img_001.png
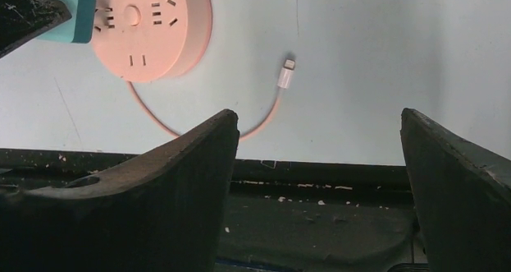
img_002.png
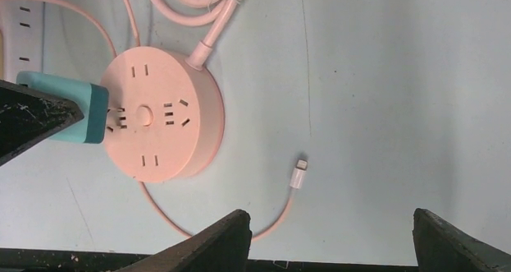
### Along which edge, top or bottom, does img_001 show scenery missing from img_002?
bottom

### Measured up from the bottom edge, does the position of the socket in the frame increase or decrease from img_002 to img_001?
increase

